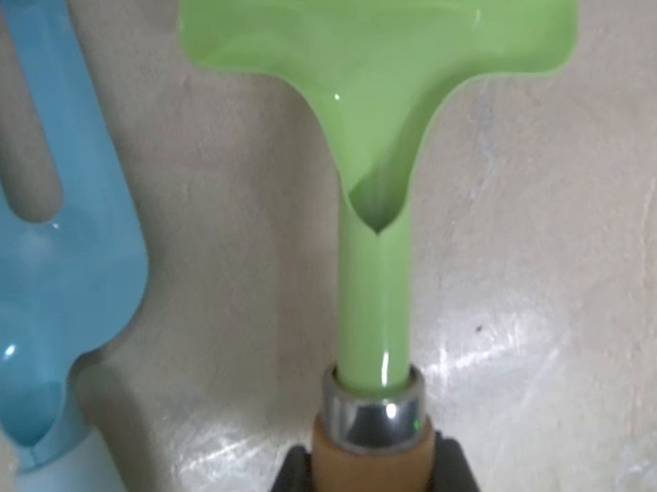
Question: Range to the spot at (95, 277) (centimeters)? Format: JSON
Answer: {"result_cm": 10.5}

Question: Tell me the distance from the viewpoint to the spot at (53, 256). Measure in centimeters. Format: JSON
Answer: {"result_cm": 10.4}

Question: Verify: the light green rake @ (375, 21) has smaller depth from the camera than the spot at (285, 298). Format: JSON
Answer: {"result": true}

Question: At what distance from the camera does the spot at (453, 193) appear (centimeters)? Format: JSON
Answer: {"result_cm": 11.1}

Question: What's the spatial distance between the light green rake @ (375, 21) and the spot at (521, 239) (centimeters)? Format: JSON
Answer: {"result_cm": 6.1}

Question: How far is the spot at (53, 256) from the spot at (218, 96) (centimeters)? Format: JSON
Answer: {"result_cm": 4.7}

